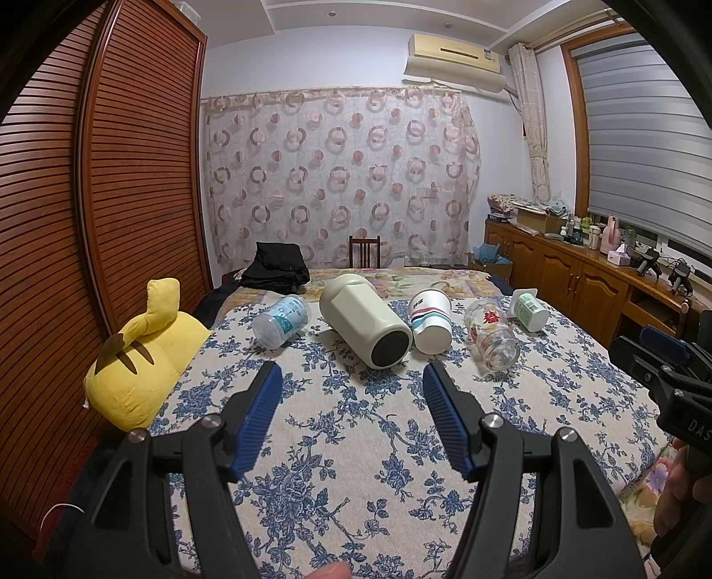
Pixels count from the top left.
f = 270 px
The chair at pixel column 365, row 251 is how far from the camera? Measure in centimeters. 218.8cm.
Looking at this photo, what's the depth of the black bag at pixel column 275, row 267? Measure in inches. 50.0in.
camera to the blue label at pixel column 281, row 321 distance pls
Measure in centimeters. 36.5cm.
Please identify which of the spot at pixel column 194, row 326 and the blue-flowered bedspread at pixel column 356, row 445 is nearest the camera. The blue-flowered bedspread at pixel column 356, row 445.
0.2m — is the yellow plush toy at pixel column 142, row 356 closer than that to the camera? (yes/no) No.
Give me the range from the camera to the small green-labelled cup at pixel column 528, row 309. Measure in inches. 15.5in.
